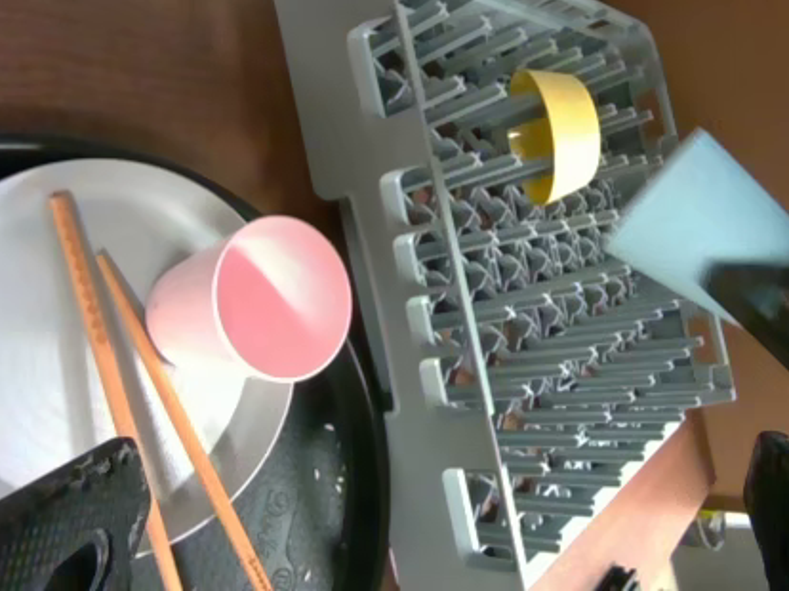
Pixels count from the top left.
- Which side of the round black tray at (311,506) are the gripper jaws on in the image, right or left?
- Right.
- Would the gripper's fingertips be past the round black tray at (311,506) after a 30 cm push forward? Return a boolean.
- True
